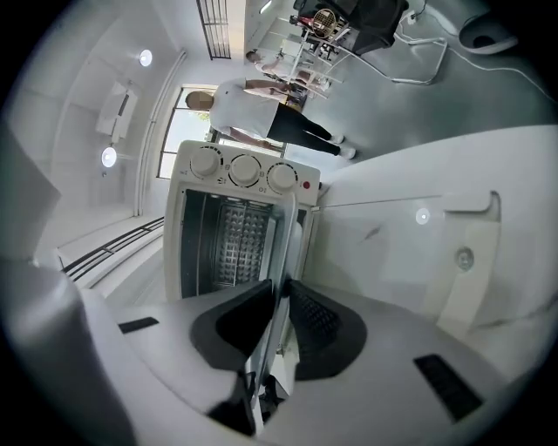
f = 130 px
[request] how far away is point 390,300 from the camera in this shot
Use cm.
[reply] 9.4
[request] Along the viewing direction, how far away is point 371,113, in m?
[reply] 0.949
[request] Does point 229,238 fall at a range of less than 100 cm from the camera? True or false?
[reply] true
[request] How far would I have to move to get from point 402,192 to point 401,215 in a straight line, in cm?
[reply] 2.4
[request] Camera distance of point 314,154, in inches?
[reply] 83.7
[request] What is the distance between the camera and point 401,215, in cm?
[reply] 10.3
